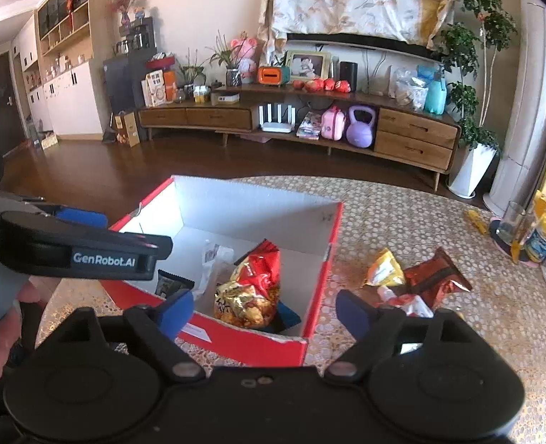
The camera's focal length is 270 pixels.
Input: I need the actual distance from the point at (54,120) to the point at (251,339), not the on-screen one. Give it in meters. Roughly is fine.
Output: 4.4 m
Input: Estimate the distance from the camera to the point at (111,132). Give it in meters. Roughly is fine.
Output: 2.4 m
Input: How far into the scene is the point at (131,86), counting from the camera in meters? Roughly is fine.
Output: 1.9 m
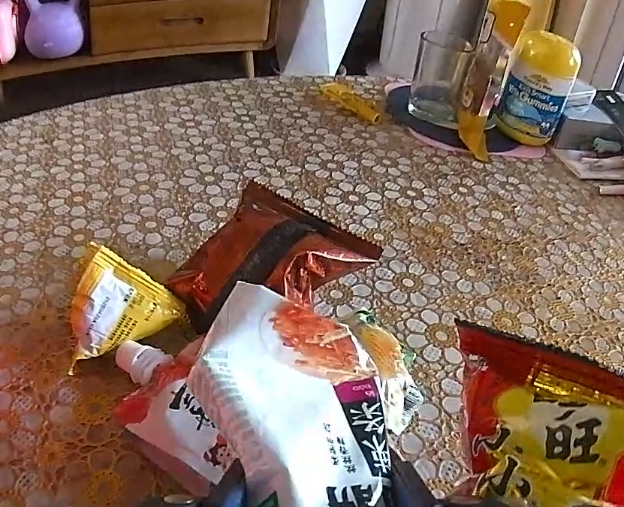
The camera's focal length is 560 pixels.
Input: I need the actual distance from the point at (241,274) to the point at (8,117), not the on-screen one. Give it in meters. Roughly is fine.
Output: 1.5 m
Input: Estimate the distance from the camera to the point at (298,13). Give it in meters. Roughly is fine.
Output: 1.6 m
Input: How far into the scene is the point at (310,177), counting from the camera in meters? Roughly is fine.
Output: 0.4 m
